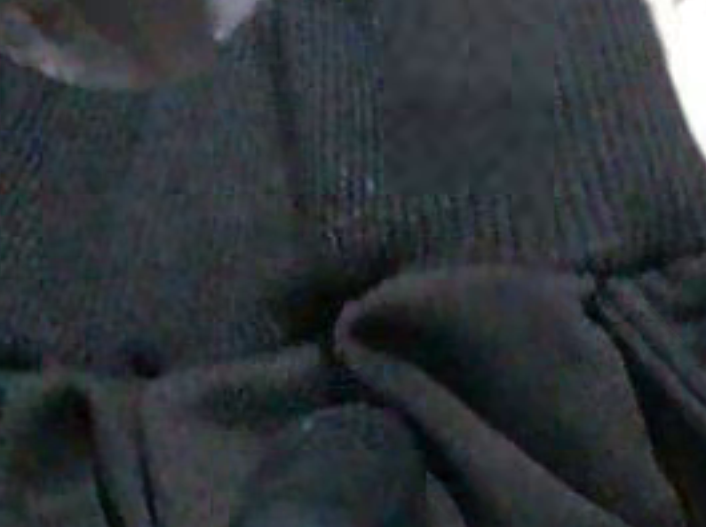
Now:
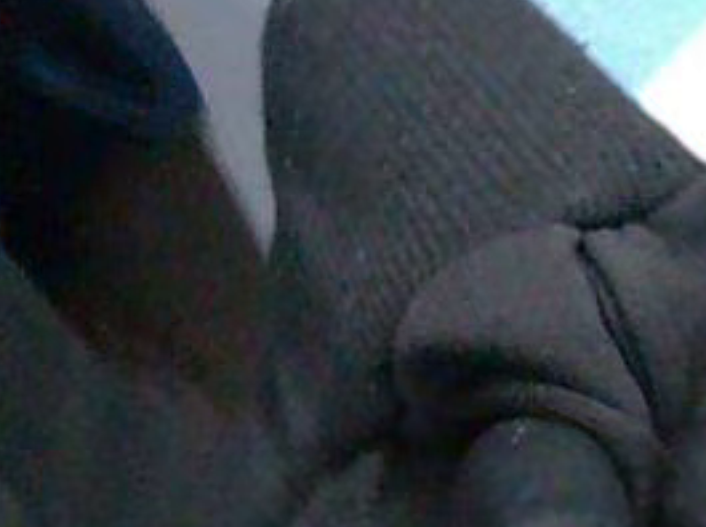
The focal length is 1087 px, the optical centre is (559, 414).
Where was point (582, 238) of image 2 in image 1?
moved
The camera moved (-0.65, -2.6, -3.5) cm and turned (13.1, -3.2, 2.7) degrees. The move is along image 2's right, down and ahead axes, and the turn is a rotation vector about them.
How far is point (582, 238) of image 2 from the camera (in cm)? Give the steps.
In image 1: it moved, so can't triangulate
Depth ≈ 8.7 cm
